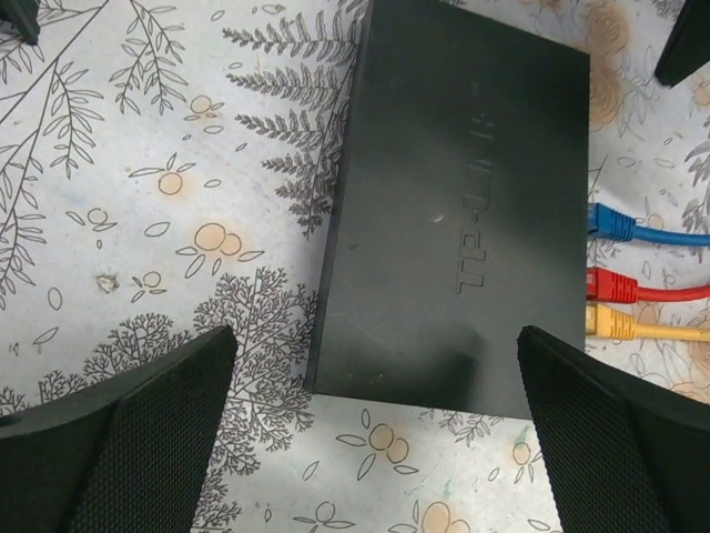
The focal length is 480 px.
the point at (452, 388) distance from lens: 15.7 cm.
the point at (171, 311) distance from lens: 16.8 cm.
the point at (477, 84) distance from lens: 18.6 cm.
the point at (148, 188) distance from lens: 17.5 cm.
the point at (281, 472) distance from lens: 16.4 cm.
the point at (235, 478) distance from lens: 16.1 cm.
